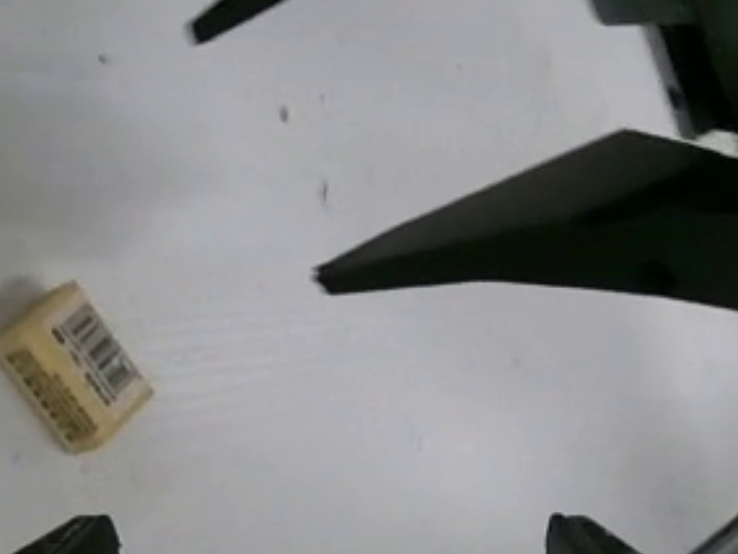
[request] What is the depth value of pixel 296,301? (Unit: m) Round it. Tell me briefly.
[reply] The camera sees pixel 296,301 at a depth of 0.30m.
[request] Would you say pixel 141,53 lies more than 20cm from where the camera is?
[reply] Yep
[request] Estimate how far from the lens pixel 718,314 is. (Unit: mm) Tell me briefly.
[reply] The camera sees pixel 718,314 at a depth of 606mm.
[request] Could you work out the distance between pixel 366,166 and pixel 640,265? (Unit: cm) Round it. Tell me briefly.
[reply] Measured in 3D, the distance from pixel 366,166 to pixel 640,265 is 18cm.
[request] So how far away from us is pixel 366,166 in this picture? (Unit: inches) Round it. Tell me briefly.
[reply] The camera sees pixel 366,166 at a depth of 14in.
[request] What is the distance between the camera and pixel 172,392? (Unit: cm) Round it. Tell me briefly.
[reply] Relative to the camera, pixel 172,392 sits at a depth of 25cm.
